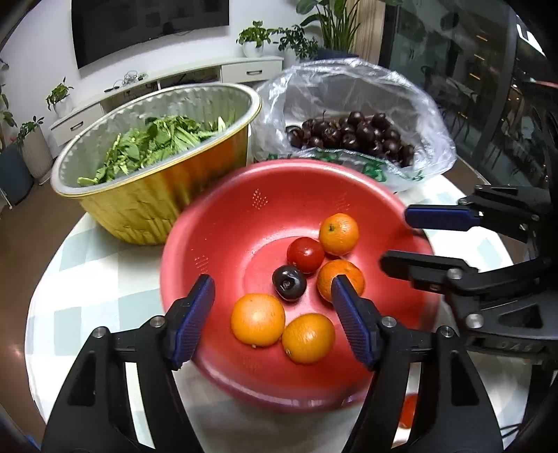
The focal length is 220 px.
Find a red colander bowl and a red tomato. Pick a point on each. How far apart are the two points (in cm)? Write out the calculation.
Red colander bowl: pixel (235, 235), depth ~ 18.6 cm
Red tomato: pixel (305, 253), depth ~ 16.8 cm
Difference in the image plane ~ 6.0 cm
Depth difference = 18.6 - 16.8 = 1.8 cm
Distance = sqrt(difference in the image plane**2 + depth difference**2) = sqrt(6.0**2 + 1.8**2) = 6.3 cm
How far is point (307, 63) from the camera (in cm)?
21.9
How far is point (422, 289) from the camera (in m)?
0.091
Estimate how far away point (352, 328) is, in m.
0.080
